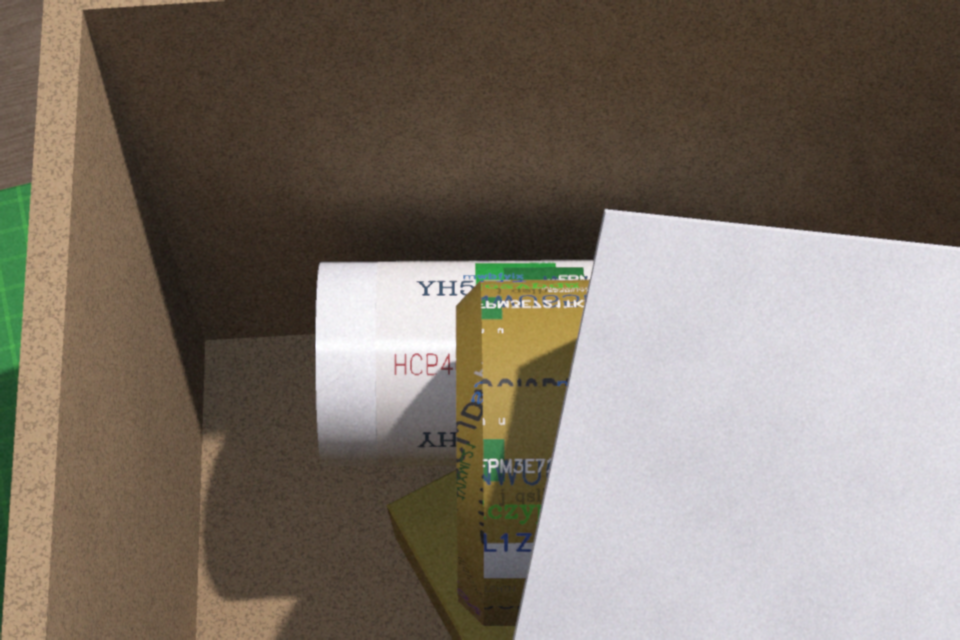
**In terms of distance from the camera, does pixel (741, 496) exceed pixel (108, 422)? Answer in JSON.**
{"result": false}

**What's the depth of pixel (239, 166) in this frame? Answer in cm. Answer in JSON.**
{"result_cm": 71.3}

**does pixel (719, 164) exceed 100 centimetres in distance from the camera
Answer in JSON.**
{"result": false}

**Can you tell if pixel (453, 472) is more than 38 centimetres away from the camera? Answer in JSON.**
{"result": true}

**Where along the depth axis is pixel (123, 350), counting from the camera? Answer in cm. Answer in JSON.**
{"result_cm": 67.6}

